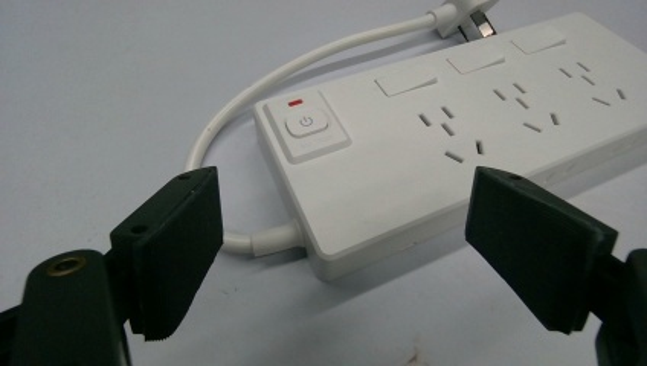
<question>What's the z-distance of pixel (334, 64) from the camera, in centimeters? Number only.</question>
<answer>21</answer>
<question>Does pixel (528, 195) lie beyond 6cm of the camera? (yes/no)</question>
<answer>yes</answer>
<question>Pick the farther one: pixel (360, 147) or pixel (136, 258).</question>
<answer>pixel (360, 147)</answer>
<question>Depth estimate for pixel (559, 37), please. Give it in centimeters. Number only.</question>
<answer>19</answer>
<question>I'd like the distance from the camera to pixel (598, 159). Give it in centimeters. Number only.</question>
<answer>16</answer>
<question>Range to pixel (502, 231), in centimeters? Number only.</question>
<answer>9</answer>
